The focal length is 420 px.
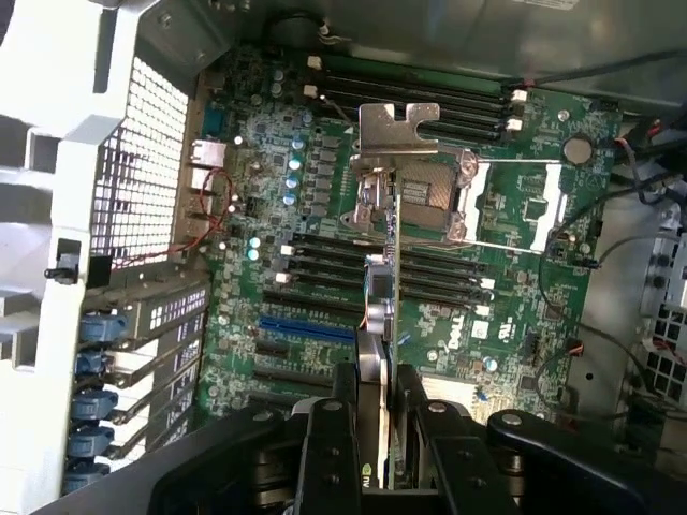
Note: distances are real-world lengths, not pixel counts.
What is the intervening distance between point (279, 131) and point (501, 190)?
17.1cm

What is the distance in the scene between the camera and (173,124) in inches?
10.36

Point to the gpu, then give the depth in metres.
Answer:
(378,311), 0.154 metres

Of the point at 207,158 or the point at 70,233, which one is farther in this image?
the point at 207,158

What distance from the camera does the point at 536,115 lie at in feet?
1.010

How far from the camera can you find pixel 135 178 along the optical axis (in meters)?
0.230

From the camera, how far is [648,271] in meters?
0.331

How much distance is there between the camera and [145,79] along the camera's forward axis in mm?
222

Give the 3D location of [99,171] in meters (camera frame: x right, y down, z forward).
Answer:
(-0.102, -0.038, 0.175)

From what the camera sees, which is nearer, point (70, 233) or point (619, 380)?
point (70, 233)

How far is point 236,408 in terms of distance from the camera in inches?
13.20

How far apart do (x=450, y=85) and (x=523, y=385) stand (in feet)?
0.763

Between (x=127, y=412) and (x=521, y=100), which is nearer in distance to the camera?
(x=127, y=412)

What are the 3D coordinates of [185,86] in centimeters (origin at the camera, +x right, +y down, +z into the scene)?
(-10.1, -11.3, 27.0)

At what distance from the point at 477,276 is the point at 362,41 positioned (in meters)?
0.186

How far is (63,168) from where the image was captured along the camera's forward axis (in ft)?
0.562

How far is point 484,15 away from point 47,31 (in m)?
0.339

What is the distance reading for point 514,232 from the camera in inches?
12.39

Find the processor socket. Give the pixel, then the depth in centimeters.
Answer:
(424, 197), 31.4 centimeters
